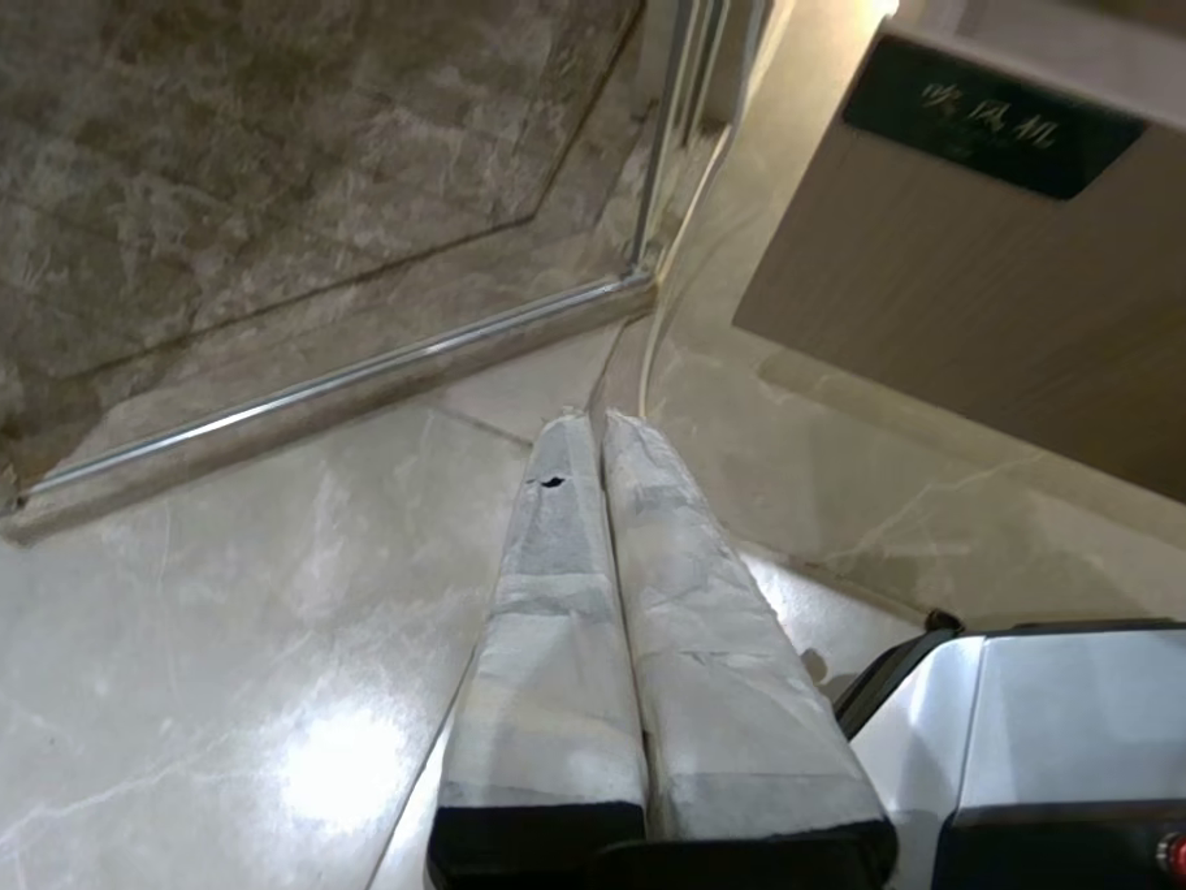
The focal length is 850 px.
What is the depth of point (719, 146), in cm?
76.8
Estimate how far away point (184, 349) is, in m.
0.702
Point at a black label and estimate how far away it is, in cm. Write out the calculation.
Location: (990, 115)
Edge pixels: (859, 79), (1110, 162)
Size in pixels = sqrt((1110 - 859)**2 + (162 - 79)**2) = 264 px
Actual size ~ 9.4 cm
Depth = focal length * actual size / size in pixels = 850 * 9.4 / 264 = 30.3 cm
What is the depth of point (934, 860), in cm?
40.0
